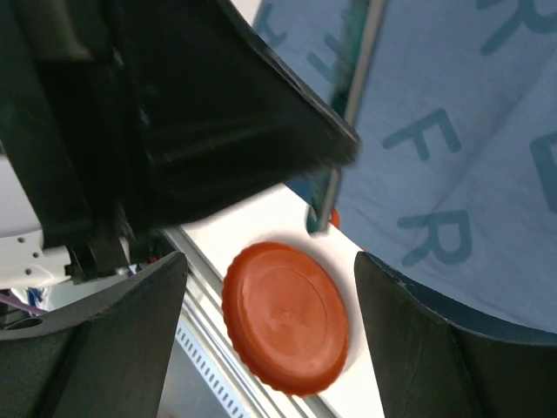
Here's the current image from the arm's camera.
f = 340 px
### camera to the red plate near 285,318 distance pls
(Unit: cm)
Roughly 39.5 cm.

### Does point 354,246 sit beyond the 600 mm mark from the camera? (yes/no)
No.

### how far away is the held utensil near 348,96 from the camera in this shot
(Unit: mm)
Roughly 124 mm.

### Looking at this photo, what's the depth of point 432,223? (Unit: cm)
Roughly 28.5 cm.

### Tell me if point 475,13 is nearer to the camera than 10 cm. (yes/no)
No.

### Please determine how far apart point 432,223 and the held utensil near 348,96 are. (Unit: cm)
Roughly 19.9 cm.

